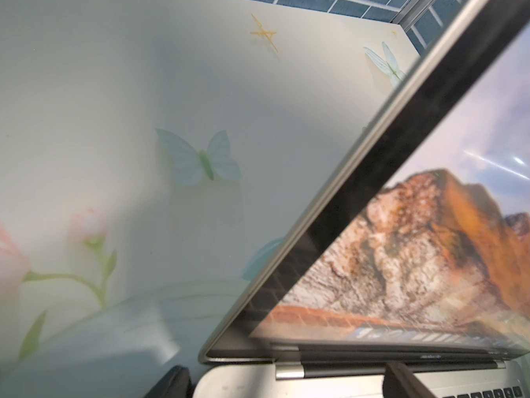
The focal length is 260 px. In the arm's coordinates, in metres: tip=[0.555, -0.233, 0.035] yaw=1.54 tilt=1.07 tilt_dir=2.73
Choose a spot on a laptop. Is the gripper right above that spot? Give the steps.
Laptop: pixel (419, 271)
Spot straight below the gripper: (266, 369)
Gap right in the image ~ 0.027 m
Gap up in the image ~ 0.027 m
Image right, in the arm's axes = (cos(yaw), sin(yaw)) = (cos(1.54), sin(1.54)) = (0.031, 1.000)
Image up, in the arm's axes = (-sin(yaw), cos(yaw)) = (-1.000, 0.031)
Move = gap right * image right + gap up * image up = 0.027 * (0.031, 1.000) + 0.027 * (-1.000, 0.031) = (-0.026, 0.028) m
Goal = tip + move = (0.555, -0.233) + (-0.026, 0.028) = (0.529, -0.205) m
Distance to move = sqrt((-0.026)**2 + 0.028**2) = 0.038 m
Lined up (within 0.02 m)? 0.038 >= 0.02, so no
